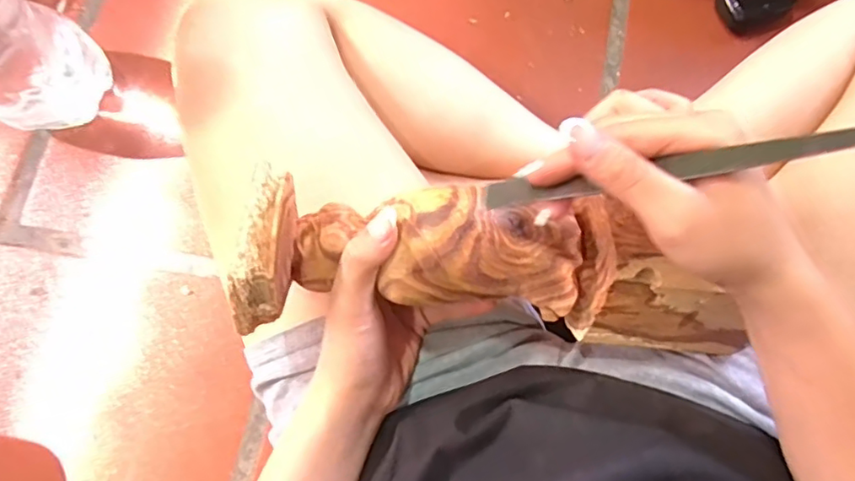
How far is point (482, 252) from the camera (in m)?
0.29
